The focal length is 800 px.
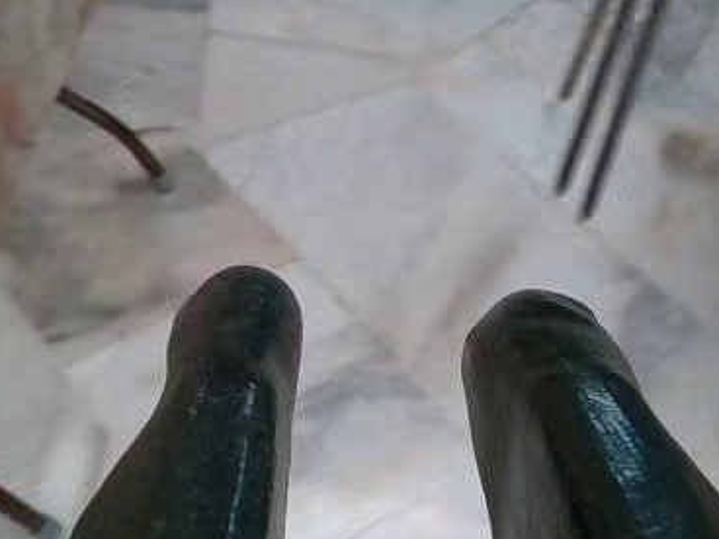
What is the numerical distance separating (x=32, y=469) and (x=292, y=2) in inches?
30.16

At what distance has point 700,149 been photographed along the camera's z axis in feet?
3.488

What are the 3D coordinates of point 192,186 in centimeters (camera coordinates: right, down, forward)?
(-21.6, -10.6, 100.7)

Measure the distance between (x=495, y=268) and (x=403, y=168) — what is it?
0.184m

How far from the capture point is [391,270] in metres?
0.948

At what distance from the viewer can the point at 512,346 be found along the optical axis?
0.296 ft

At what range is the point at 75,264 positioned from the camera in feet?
3.072

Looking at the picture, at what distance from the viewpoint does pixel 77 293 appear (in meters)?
0.915

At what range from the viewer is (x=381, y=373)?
2.874 feet

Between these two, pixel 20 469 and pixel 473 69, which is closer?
pixel 20 469

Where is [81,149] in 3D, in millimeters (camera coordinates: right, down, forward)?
(-369, -159, 1031)

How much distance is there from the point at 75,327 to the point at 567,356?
0.884 m

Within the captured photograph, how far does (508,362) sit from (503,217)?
923mm

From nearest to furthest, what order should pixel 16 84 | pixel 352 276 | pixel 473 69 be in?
pixel 16 84 < pixel 352 276 < pixel 473 69

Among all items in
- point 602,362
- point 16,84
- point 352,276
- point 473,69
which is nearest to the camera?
point 602,362

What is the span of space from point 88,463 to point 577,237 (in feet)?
2.055

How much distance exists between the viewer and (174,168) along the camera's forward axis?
1020mm

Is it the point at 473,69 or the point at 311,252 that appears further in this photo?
the point at 473,69

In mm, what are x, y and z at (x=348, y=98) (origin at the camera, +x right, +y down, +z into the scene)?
(-17, -235, 1096)

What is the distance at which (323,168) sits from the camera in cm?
102.8

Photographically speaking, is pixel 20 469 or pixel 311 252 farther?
pixel 311 252

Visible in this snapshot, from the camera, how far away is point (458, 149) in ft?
3.449

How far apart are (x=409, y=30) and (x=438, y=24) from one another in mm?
46
